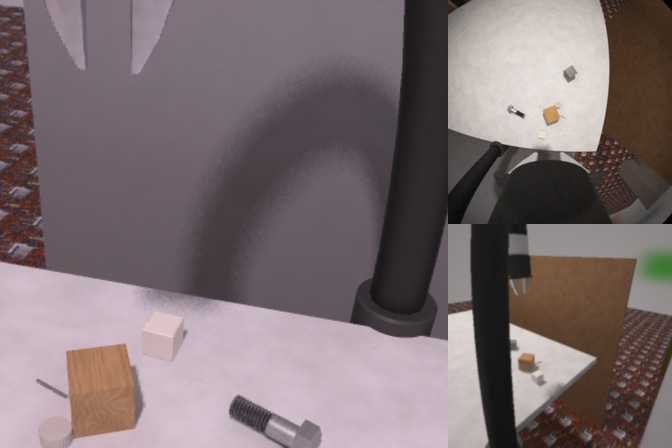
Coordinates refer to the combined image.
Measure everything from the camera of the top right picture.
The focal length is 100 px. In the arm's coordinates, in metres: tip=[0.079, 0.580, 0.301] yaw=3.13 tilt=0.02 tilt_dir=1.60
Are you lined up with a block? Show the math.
Block: at (551, 113)
Spot straight below the gripper: (548, 115)
Offset right in the picture ≈ 0.012 m
Offset up in the picture ≈ 0.007 m
Picture right, in the arm's axes = (cos(yaw), sin(yaw)) = (cos(3.13), sin(3.13)) = (-1.000, 0.012)
Picture up, in the arm's axes = (-sin(yaw), cos(yaw)) = (-0.012, -1.000)
Move = offset right × picture right + offset up × picture up = 0.012 × (-1.000, 0.012) + 0.007 × (-0.012, -1.000) = (-0.012, -0.007) m
Target = tip + move = (0.079, 0.580) + (-0.012, -0.007) = (0.067, 0.573) m
Length of the move = √((-0.012)² + (-0.007)²) = 0.014 m
Lined up (within 0.02 m)? 0.014 < 0.02, so yes
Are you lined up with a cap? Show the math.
Cap: at (558, 104)
Spot straight below the gripper: (548, 115)
Offset right in the picture ≈ 0.041 m
Offset up in the picture ≈ 0.039 m
Picture right, in the arm's axes = (cos(yaw), sin(yaw)) = (cos(3.13), sin(3.13)) = (-1.000, 0.012)
Picture up, in the arm's axes = (-sin(yaw), cos(yaw)) = (-0.012, -1.000)
Move = offset right × picture right + offset up × picture up = 0.041 × (-1.000, 0.012) + 0.039 × (-0.012, -1.000) = (-0.041, -0.039) m
Target = tip + move = (0.079, 0.580) + (-0.041, -0.039) = (0.038, 0.541) m
Length of the move = √((-0.041)² + (-0.039)²) = 0.057 m
Lined up (within 0.02 m)? 0.057 ≥ 0.02, so no
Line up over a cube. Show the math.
Cube: at (542, 133)
Spot straight below the gripper: (548, 115)
Offset right in the picture ≈ -0.027 m
Offset up in the picture ≈ -0.082 m
Picture right, in the arm's axes = (cos(yaw), sin(yaw)) = (cos(3.13), sin(3.13)) = (-1.000, 0.012)
Picture up, in the arm's axes = (-sin(yaw), cos(yaw)) = (-0.012, -1.000)
Move = offset right × picture right + offset up × picture up = -0.027 × (-1.000, 0.012) + (-0.082) × (-0.012, -1.000) = (0.028, 0.082) m
Target = tip + move = (0.079, 0.580) + (0.028, 0.082) = (0.107, 0.662) m
Length of the move = √(0.028² + 0.082²) = 0.087 m
Lined up to begin with (within 0.02 m)? 0.087 ≥ 0.02, so no
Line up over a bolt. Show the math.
Bolt: at (511, 110)
Spot straight below the gripper: (548, 115)
Offset right in the picture ≈ -0.156 m
Offset up in the picture ≈ 0.022 m
Picture right, in the arm's axes = (cos(yaw), sin(yaw)) = (cos(3.13), sin(3.13)) = (-1.000, 0.012)
Picture up, in the arm's axes = (-sin(yaw), cos(yaw)) = (-0.012, -1.000)
Move = offset right × picture right + offset up × picture up = -0.156 × (-1.000, 0.012) + 0.022 × (-0.012, -1.000) = (0.156, -0.024) m
Target = tip + move = (0.079, 0.580) + (0.156, -0.024) = (0.235, 0.556) m
Length of the move = √(0.156² + (-0.024)²) = 0.158 m
Lined up to begin with (within 0.02 m)? 0.158 ≥ 0.02, so no
